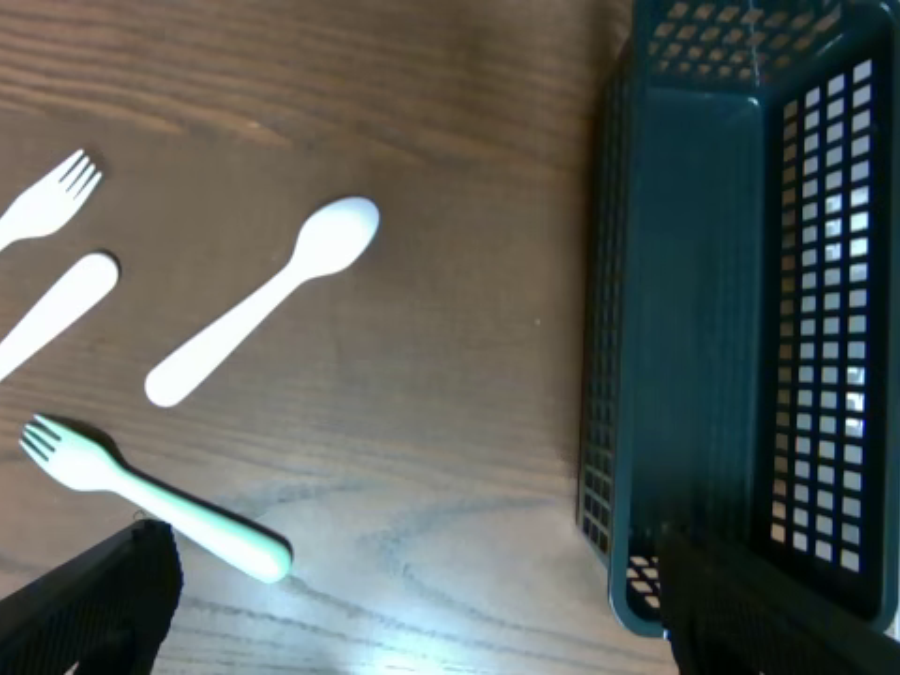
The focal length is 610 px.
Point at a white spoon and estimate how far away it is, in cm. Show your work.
Pixel: (336, 235)
Endpoints: (159, 406), (370, 201)
Apparent span = sqrt((370 - 159)**2 + (406 - 201)**2) = 294 px
Real span ~ 16.0 cm
Depth = focal length * real span / apparent span = 610 * 16.0 / 294 = 33.2 cm
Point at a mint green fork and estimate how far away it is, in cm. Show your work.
Pixel: (77, 462)
Endpoints: (23, 433), (286, 574)
Apparent span = sqrt((286 - 23)**2 + (574 - 433)**2) = 298 px
Real span ~ 15.9 cm
Depth = focal length * real span / apparent span = 610 * 15.9 / 298 = 32.5 cm
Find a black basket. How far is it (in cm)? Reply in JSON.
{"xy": [745, 359], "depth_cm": 34.8}
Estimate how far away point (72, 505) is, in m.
0.32
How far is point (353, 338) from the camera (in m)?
0.34
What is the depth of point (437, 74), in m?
0.35
